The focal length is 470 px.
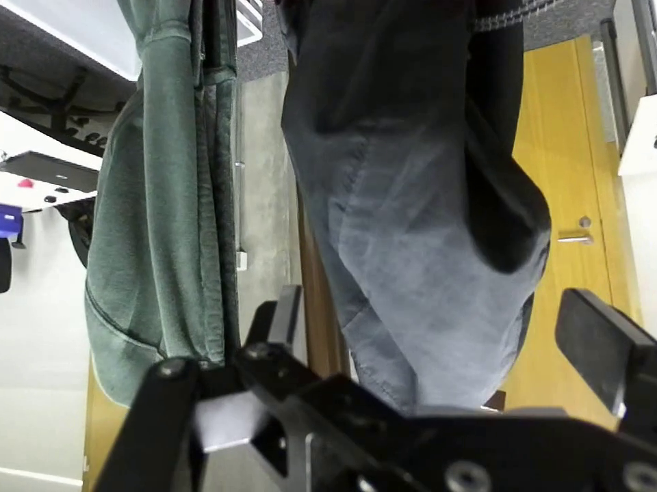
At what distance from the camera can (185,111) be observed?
44.4 centimetres

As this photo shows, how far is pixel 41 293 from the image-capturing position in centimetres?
382.4

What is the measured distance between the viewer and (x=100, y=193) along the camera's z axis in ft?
1.51

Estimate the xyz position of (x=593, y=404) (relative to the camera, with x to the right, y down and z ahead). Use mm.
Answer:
(1132, 681, 1986)

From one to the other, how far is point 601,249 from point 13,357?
430.5cm

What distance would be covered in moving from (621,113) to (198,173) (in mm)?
2181

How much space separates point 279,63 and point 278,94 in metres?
0.15

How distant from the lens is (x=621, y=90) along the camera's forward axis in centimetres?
206.4

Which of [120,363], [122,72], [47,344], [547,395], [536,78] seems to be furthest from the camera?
[47,344]

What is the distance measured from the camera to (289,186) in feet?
7.82

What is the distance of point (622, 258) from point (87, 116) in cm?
288.8

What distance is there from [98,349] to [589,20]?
2.50 m

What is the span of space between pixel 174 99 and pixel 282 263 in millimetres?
1897

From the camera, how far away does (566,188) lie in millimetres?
2181

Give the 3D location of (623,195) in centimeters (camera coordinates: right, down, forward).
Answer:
(131.9, -22.8, 206.9)

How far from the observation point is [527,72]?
92.32 inches

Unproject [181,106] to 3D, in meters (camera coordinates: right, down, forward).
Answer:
(-0.138, -0.132, 0.443)

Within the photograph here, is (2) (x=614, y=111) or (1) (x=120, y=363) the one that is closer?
(1) (x=120, y=363)

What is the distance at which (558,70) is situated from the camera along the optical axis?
227.5 cm

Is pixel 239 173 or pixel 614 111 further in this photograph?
pixel 239 173

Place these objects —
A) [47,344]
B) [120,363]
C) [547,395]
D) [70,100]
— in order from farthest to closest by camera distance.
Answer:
[47,344] > [70,100] > [547,395] > [120,363]

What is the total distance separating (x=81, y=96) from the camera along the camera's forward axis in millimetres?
2611
